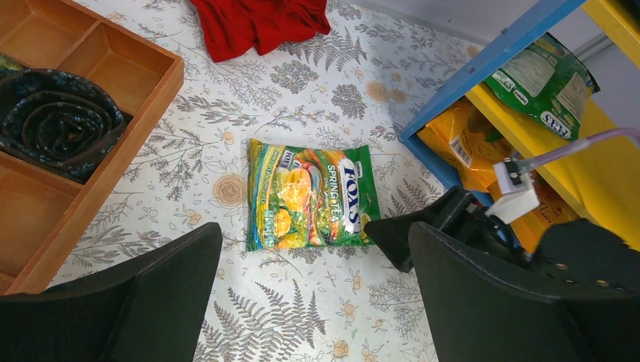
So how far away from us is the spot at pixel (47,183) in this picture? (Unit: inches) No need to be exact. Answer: Around 12 in.
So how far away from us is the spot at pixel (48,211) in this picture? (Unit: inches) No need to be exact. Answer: Around 12 in.
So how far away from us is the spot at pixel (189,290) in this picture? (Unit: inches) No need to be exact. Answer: Around 4 in.
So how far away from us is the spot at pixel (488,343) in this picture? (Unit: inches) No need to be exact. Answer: Around 3 in.
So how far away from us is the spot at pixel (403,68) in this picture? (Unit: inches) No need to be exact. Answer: Around 22 in.
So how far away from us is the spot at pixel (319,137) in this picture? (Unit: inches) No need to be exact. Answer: Around 18 in.
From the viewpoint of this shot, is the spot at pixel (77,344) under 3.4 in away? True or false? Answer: true
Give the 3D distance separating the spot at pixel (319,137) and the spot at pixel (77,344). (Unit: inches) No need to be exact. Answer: About 16 in.
